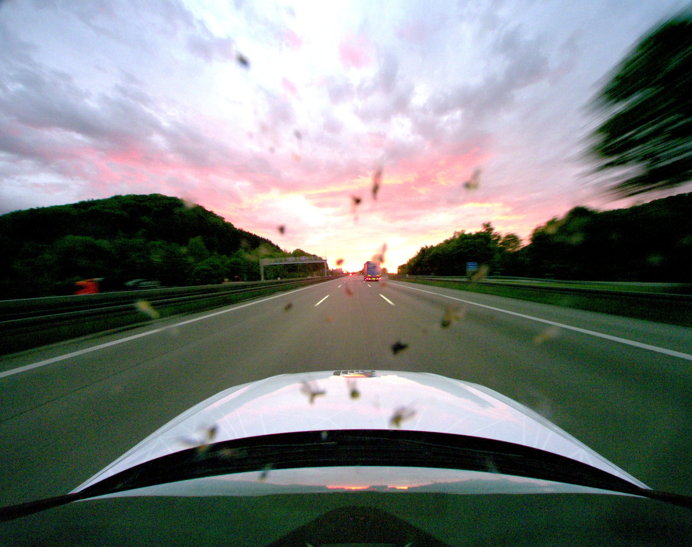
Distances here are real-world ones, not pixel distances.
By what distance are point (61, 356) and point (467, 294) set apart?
18662 millimetres

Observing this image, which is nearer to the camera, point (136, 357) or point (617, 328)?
point (136, 357)

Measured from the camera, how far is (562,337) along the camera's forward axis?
19.3 ft

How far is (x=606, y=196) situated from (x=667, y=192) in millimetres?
2098

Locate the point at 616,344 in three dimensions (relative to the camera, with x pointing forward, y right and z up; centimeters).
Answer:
(525, 539, -145)

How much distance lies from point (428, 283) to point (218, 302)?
81.8 feet

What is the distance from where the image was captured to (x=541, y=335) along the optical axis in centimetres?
602

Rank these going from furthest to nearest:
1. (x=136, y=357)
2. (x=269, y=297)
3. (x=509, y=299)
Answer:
(x=269, y=297)
(x=509, y=299)
(x=136, y=357)

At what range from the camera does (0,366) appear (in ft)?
15.4

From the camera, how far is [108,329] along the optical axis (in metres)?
8.16

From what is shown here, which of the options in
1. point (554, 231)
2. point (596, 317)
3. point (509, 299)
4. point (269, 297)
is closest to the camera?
point (596, 317)

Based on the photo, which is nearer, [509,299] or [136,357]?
[136,357]

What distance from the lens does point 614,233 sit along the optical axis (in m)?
37.0

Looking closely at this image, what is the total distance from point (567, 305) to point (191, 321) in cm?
1445

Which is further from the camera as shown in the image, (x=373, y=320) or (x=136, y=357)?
(x=373, y=320)

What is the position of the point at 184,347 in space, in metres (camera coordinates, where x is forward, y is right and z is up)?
(5.60, -3.59, -1.62)

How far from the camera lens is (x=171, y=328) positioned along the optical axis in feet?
25.8

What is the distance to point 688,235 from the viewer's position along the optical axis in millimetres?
10719

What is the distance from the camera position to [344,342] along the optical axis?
5.93 metres

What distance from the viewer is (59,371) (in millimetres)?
4283

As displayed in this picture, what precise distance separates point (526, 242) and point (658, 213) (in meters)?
16.3

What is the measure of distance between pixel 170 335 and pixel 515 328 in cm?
914

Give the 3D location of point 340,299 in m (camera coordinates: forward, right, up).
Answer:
(16.21, -0.65, -1.67)
